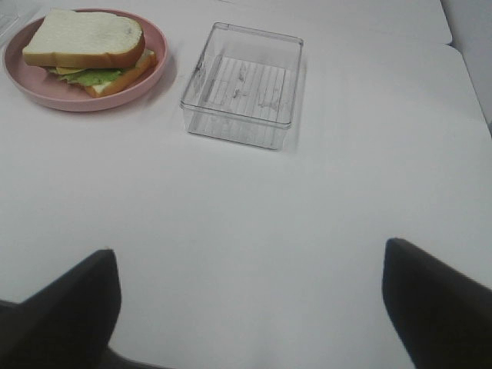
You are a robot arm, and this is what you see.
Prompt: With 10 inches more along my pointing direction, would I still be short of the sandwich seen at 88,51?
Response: yes

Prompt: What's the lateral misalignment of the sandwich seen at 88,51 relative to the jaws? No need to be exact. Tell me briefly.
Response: 7 inches left, approximately.

